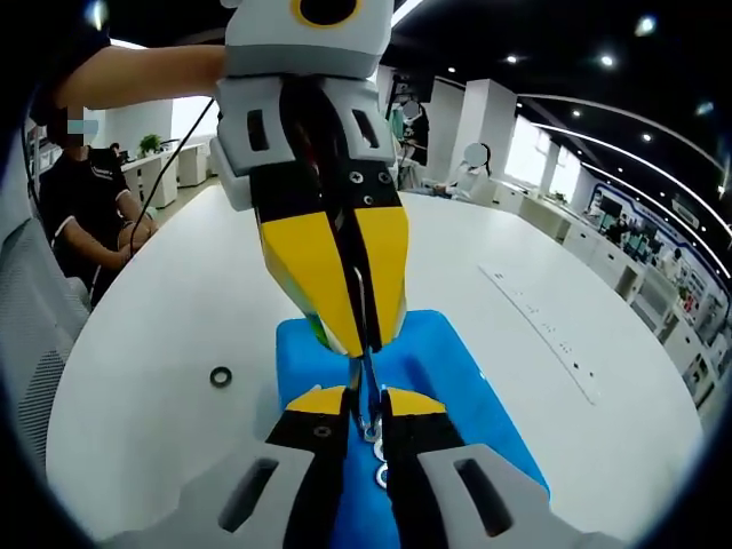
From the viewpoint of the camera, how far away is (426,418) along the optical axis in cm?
7.7

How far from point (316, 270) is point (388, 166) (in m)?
0.055

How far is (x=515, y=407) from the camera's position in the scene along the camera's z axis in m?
0.165

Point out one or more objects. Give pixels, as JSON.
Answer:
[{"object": "thin metal tweezers", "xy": [364, 379]}]

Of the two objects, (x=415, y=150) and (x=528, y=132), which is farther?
(x=528, y=132)

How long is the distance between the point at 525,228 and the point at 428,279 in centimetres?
68.1

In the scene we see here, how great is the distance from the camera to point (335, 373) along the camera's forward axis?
0.175 m

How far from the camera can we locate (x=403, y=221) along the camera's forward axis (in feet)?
0.279

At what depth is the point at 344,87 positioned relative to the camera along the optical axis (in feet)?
0.303

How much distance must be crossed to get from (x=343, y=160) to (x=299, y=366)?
0.440 ft

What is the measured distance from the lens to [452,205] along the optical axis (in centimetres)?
73.9

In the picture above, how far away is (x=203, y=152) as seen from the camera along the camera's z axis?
117.48 inches

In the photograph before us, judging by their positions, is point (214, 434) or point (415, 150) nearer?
point (214, 434)

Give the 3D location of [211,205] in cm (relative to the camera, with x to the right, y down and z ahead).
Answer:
(-35.3, -16.8, 44.4)

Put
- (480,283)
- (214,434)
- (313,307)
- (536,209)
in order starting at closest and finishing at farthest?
(313,307), (214,434), (480,283), (536,209)

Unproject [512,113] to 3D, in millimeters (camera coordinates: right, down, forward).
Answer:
(2577, -2949, 2947)

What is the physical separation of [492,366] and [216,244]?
0.390 metres

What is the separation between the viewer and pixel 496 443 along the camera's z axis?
107mm
